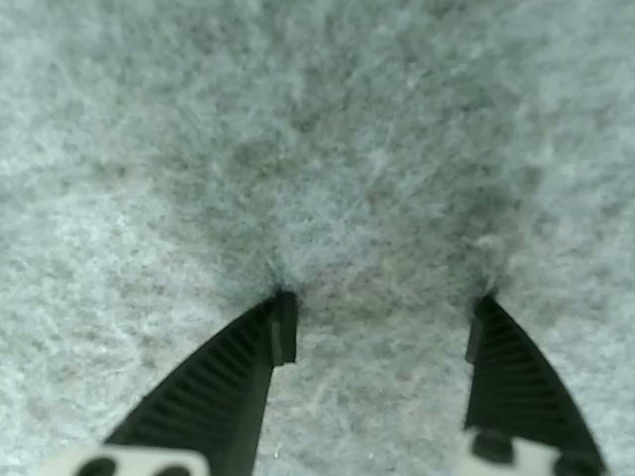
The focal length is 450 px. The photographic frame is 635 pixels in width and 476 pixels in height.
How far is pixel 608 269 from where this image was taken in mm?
111

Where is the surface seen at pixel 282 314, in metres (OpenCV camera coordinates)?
(-0.008, 0.019, 0.110)

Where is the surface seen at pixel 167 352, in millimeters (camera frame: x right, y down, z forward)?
(-43, 33, 129)

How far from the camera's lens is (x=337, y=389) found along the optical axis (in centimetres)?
13.8

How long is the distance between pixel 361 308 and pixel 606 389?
0.266 feet

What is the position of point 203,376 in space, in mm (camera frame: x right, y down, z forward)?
(-23, 28, 93)

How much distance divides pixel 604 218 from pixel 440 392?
6.9 centimetres

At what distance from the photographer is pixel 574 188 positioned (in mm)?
98

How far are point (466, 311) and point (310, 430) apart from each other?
6.9cm

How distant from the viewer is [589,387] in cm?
13.5

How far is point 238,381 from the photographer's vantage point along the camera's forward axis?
3.71 inches

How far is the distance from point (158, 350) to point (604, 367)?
0.128 meters

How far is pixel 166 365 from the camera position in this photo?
5.21 inches

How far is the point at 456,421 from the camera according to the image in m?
0.148

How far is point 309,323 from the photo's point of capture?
0.399 feet

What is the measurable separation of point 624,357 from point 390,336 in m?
0.066

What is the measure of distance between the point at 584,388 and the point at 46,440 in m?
0.178

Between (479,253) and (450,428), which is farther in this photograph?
(450,428)

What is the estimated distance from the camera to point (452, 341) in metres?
0.126

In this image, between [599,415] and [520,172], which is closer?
[520,172]
